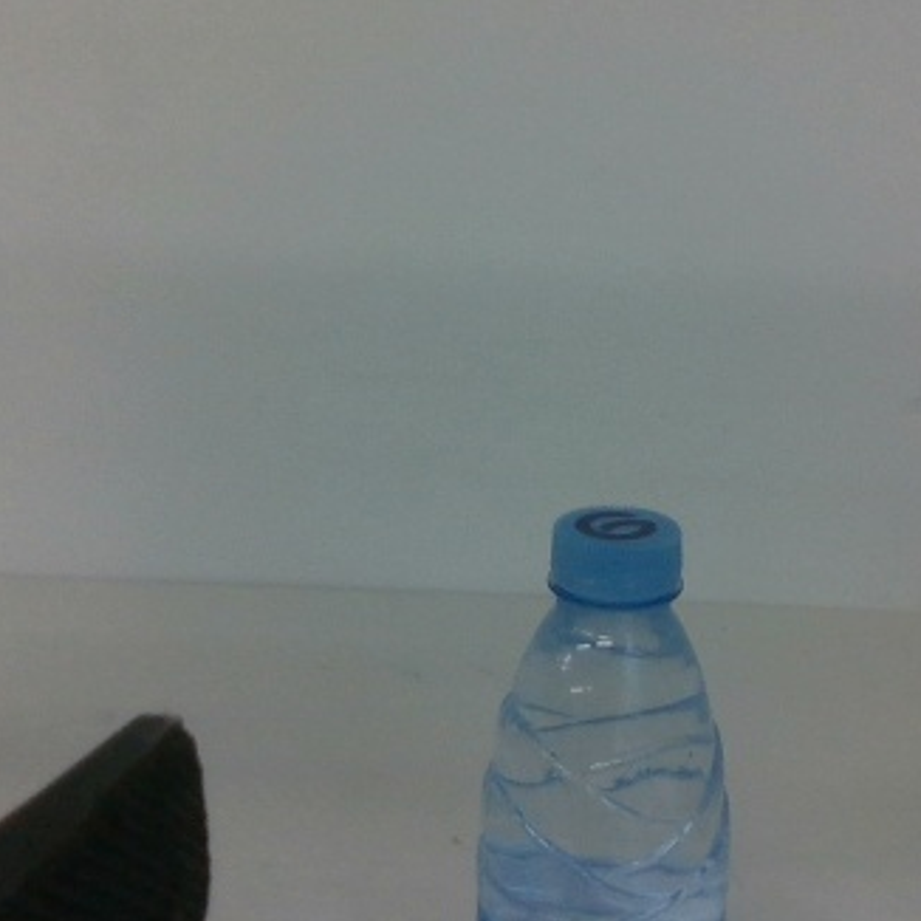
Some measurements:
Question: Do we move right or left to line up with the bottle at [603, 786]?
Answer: right

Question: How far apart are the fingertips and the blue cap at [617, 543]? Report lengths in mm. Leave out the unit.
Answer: 181

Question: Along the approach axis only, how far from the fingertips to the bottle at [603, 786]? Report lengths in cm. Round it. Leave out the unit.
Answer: 15

